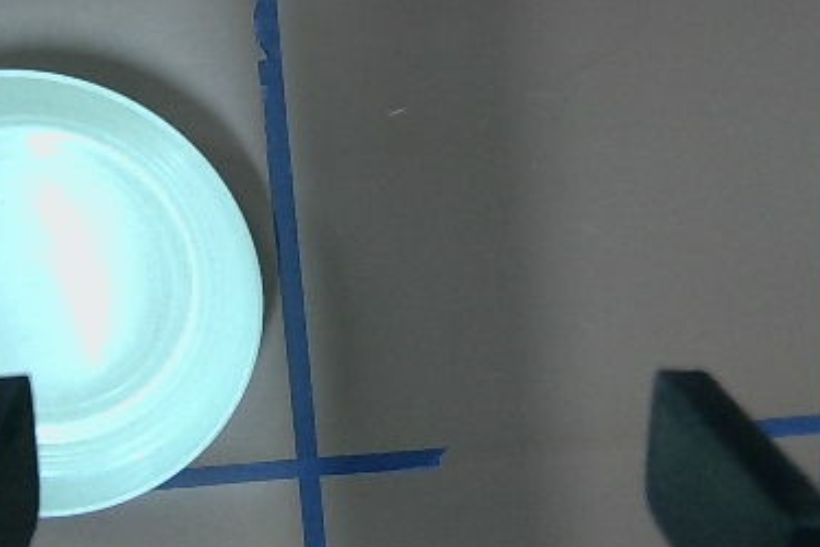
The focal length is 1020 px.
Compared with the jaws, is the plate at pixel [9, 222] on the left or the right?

left

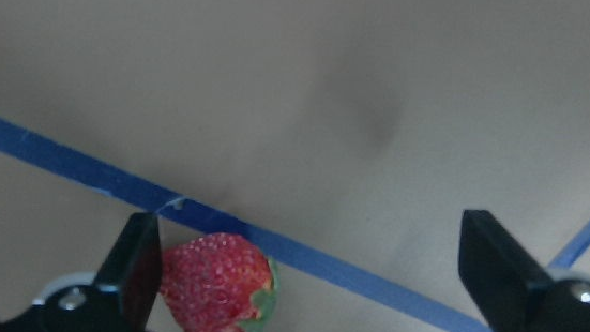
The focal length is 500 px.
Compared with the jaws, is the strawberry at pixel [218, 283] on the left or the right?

left

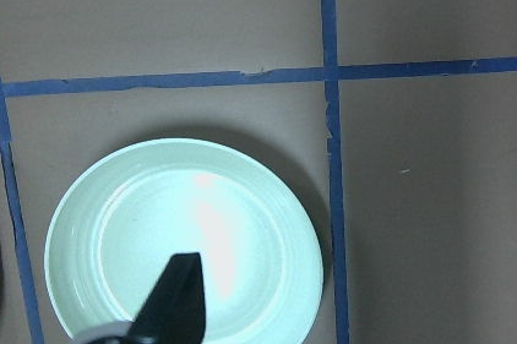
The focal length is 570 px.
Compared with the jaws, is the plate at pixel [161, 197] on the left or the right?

left

